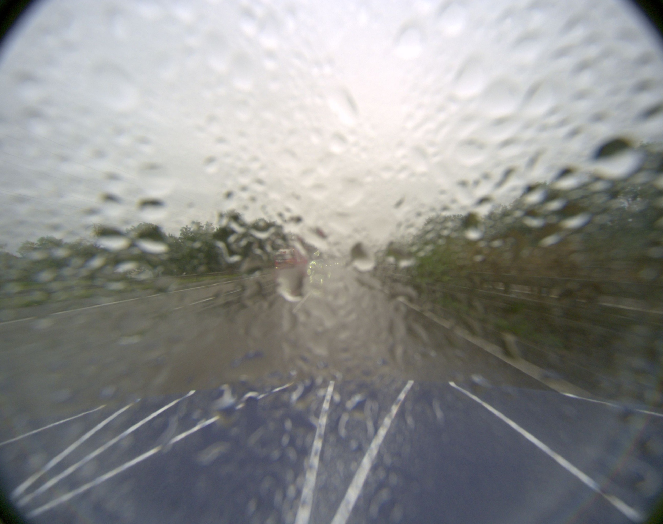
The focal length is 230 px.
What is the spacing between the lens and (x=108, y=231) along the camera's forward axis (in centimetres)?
3279

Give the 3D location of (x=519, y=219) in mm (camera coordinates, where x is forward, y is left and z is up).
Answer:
(37317, -29876, 7156)

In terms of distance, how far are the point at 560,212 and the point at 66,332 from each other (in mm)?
45100

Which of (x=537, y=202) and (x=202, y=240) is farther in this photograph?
(x=202, y=240)

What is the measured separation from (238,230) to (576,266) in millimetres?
56404

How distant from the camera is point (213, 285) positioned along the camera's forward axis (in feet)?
61.5

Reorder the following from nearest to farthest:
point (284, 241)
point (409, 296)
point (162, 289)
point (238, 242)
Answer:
point (409, 296), point (162, 289), point (238, 242), point (284, 241)

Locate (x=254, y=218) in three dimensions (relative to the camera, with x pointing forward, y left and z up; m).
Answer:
(70.55, 23.82, 13.84)

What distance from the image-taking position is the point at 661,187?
66.6ft

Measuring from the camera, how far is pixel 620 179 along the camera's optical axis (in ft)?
79.4

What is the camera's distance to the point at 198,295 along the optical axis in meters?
12.7

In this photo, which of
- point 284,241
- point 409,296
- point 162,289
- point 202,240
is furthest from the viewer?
point 284,241

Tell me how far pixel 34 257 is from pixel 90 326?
9127cm

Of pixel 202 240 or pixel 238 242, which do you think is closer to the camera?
pixel 202 240

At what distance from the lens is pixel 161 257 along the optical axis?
124ft

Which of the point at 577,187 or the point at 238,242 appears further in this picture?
the point at 238,242

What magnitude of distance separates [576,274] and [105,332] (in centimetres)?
1042

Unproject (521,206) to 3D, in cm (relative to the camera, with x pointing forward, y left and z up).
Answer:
(3904, -3160, 978)

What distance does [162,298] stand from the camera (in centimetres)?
1223

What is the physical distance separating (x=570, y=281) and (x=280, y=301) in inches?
358

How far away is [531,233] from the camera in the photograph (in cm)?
3640

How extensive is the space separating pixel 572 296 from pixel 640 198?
125 feet

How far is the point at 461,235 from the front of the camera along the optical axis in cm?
5739
